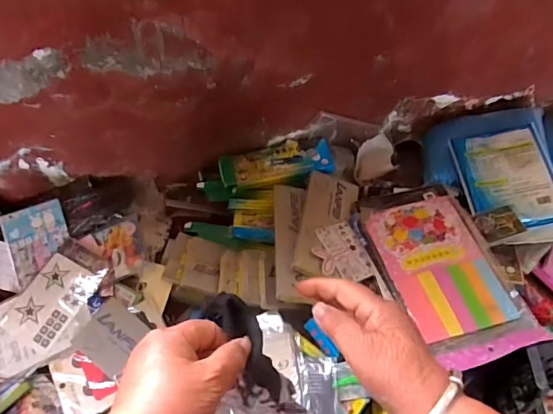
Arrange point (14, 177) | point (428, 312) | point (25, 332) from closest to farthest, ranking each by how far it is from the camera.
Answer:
point (428, 312) → point (25, 332) → point (14, 177)

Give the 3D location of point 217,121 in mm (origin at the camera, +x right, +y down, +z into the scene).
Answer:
(-102, -149, 823)

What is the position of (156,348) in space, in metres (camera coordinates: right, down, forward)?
(-0.077, 0.090, 0.301)

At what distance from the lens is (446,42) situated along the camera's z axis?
2.506ft

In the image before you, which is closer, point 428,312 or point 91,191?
point 428,312

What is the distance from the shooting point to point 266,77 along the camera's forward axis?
0.755 meters

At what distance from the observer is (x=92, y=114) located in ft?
2.455

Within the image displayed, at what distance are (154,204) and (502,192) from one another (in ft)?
1.978

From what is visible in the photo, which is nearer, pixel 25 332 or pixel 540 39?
pixel 25 332

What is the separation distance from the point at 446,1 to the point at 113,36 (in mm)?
481

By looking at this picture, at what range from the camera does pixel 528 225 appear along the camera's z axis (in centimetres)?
76.3

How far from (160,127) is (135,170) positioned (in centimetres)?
11.8

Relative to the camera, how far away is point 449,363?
1.984 ft

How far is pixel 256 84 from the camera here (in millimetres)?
762

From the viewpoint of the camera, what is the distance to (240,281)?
74.8cm

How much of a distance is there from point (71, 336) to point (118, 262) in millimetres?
133

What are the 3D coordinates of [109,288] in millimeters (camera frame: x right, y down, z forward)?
(-273, 133, 775)

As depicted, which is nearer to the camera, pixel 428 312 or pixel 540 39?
pixel 428 312

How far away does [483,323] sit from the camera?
0.650 meters

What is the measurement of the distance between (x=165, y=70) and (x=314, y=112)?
279mm

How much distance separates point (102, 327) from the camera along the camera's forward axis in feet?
2.403

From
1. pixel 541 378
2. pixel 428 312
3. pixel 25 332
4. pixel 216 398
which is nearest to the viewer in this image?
pixel 216 398

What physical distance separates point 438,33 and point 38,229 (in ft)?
2.345
